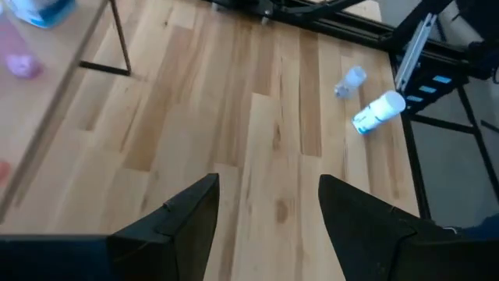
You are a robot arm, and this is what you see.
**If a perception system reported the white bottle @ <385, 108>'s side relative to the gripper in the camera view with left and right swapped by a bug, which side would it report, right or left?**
left

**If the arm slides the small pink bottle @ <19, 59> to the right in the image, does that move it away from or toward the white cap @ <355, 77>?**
toward

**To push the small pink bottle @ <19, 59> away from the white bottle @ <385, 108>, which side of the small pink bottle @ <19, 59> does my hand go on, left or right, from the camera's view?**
right

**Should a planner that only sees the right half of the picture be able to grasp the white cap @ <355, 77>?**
yes

